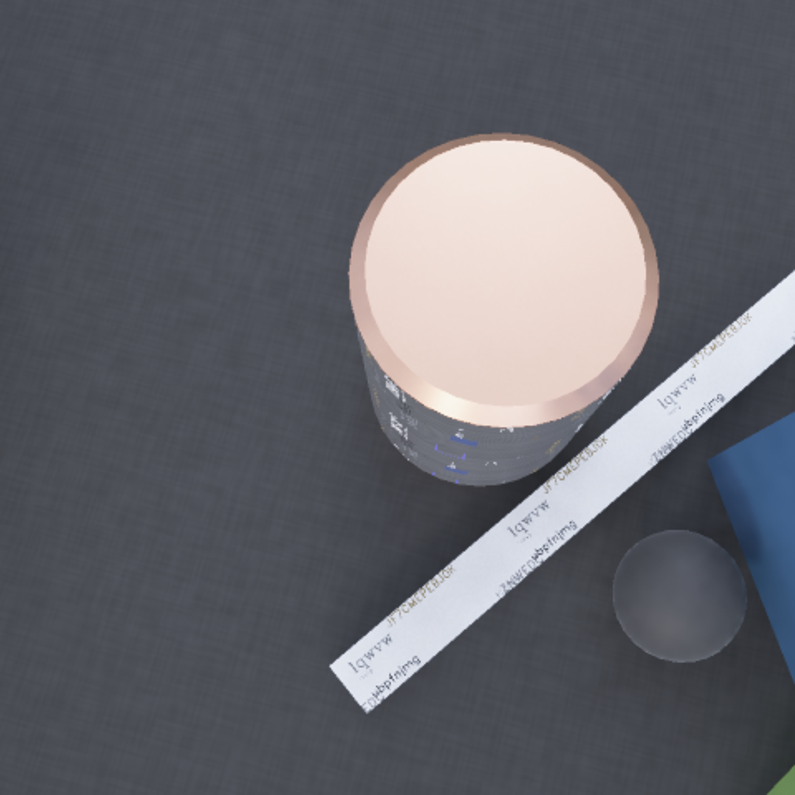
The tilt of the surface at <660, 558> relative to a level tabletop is 43 deg.
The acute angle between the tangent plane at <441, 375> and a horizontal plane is 0 deg.
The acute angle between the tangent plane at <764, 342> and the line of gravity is 90 deg.
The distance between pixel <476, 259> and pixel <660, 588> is 11.8 centimetres.
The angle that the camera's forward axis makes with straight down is 13 deg.
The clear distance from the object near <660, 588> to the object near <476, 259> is 3.7 centimetres.
